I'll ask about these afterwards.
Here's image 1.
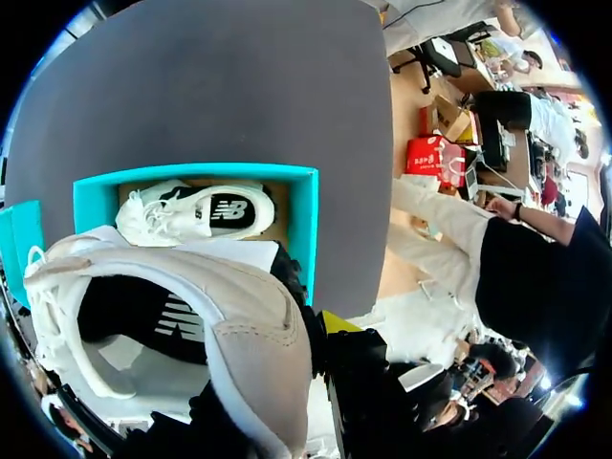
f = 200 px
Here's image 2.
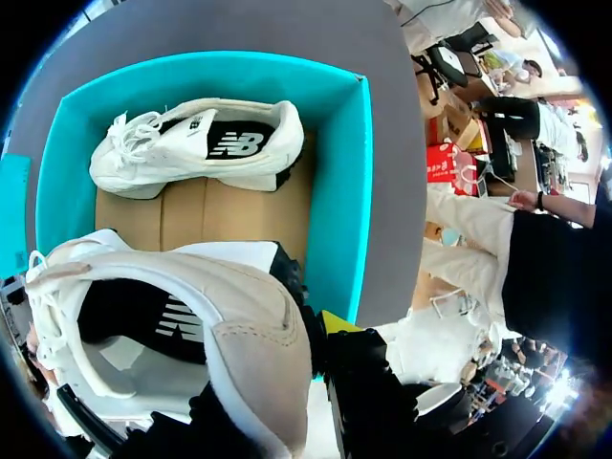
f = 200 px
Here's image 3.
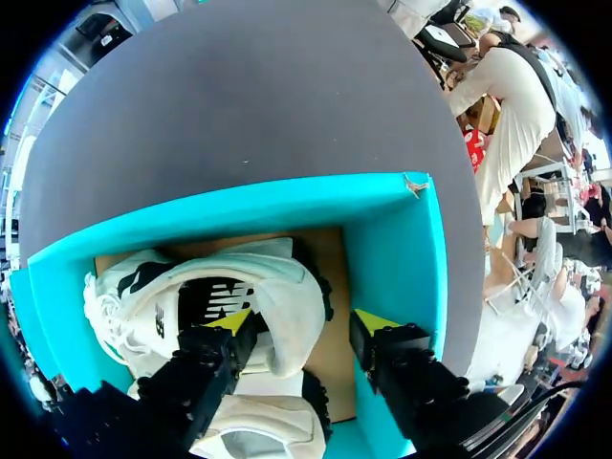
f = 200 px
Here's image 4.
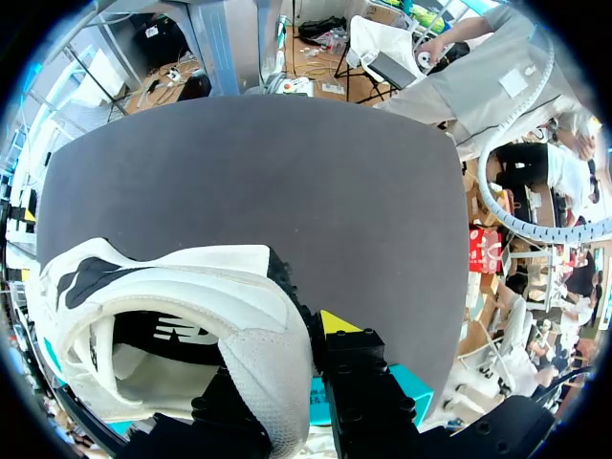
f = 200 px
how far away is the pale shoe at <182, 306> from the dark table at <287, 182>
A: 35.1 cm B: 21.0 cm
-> A
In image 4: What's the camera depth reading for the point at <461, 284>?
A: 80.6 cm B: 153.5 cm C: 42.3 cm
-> C
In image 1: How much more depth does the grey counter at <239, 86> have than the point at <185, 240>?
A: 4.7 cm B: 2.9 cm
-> A
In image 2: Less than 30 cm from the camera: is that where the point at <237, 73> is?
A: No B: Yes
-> B
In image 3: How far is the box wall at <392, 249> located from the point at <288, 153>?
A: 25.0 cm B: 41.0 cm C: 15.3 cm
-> C
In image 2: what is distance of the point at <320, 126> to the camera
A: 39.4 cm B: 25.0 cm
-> B
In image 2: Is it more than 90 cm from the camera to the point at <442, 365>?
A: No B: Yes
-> B
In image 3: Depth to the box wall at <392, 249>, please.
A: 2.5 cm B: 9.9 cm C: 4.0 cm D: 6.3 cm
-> B
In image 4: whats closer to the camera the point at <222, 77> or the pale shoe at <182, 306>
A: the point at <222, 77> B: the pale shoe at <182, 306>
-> B
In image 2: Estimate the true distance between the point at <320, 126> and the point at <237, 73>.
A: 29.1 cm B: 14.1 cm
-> B
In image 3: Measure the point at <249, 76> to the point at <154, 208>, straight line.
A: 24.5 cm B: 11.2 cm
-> A
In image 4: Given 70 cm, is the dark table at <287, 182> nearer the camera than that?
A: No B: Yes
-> B
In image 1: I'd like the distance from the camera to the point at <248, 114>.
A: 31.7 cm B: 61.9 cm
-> A
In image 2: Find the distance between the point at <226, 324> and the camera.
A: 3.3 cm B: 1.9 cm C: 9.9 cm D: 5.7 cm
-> D
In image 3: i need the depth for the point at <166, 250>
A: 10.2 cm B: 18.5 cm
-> B
